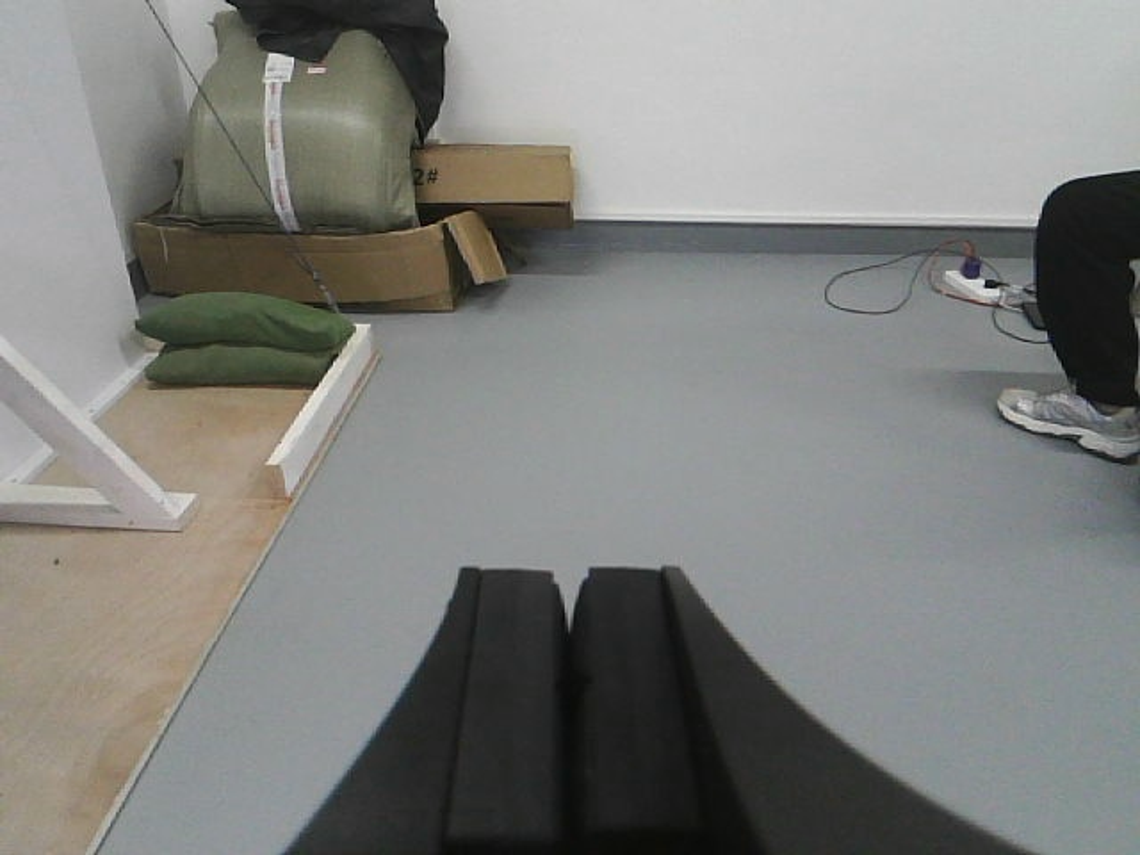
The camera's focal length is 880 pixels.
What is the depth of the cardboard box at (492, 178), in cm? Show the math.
Real size ≈ 24.4 cm
Edges: (492, 145), (492, 227)
Size in pixels = 227 − 145 = 82 px
Depth = focal length × real size / size in pixels = 880 × 24.4 / 82 = 261.9 cm
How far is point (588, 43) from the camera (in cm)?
270.0
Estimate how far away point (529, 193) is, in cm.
261.3
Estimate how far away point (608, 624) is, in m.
0.12
